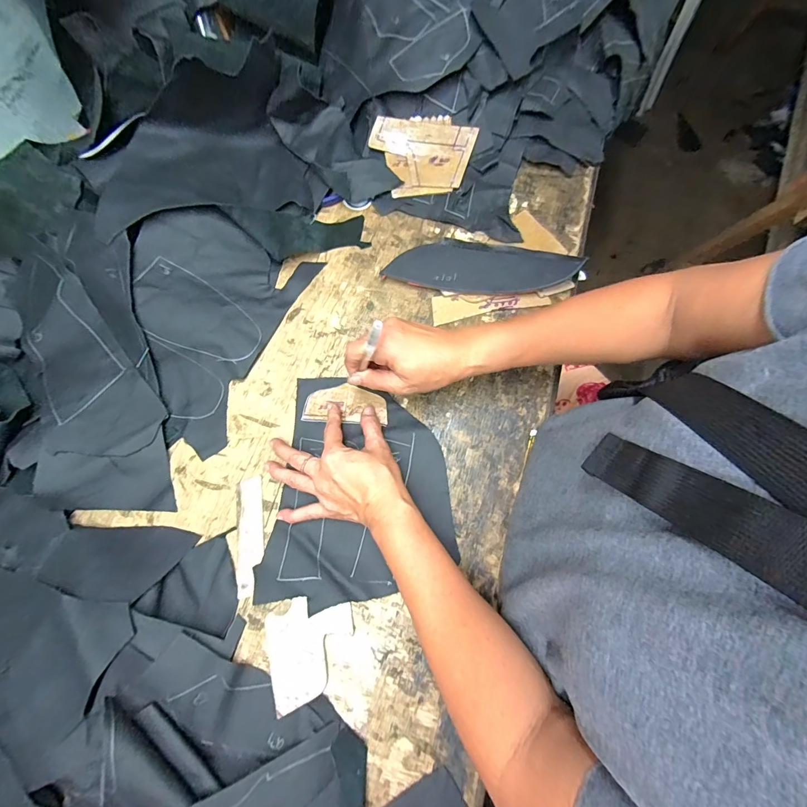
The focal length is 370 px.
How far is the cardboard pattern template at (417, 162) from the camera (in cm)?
47.0
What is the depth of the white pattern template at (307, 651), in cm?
34.9
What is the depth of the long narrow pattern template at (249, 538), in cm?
38.0
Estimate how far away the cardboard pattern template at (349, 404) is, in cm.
40.9
